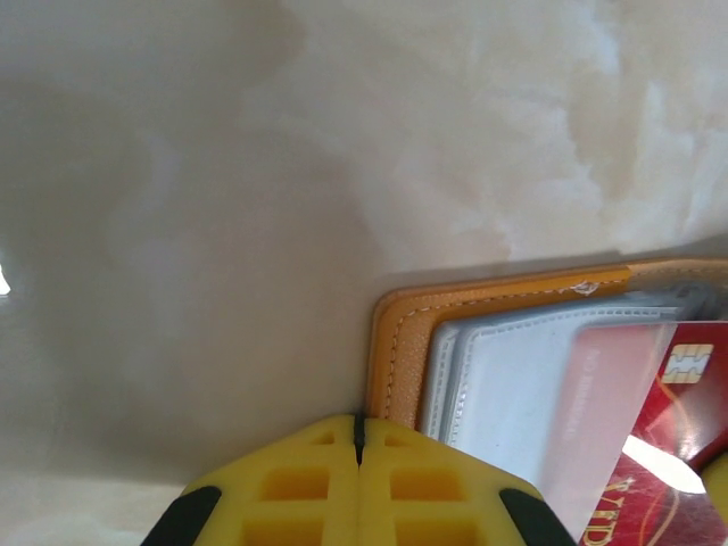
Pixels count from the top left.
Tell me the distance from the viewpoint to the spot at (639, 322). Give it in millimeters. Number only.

93

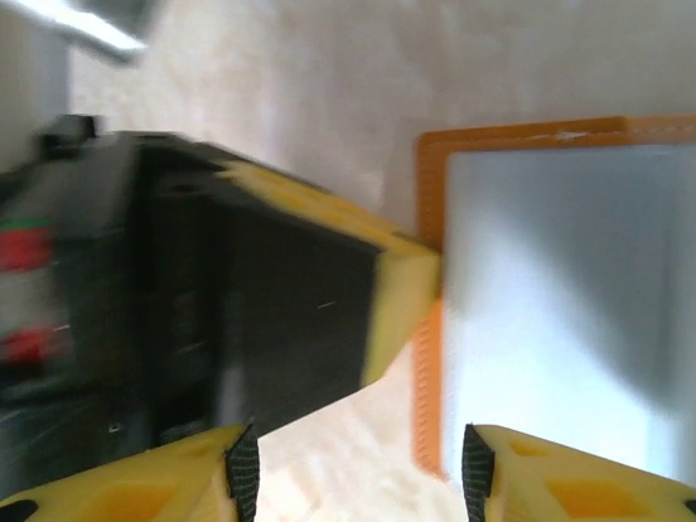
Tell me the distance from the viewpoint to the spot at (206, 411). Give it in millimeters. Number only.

112

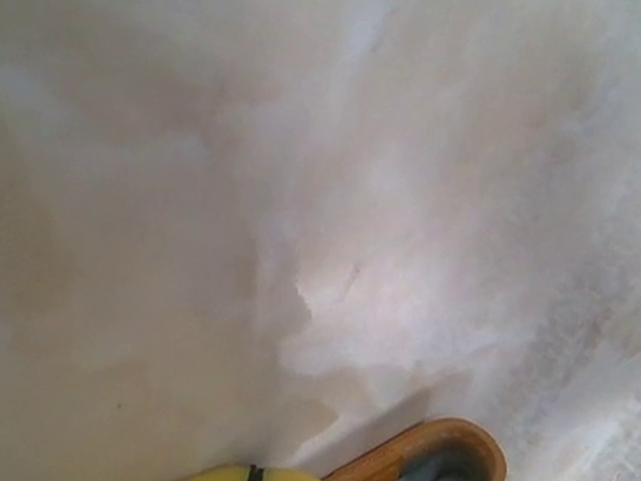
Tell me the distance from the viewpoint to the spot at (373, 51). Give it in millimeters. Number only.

68

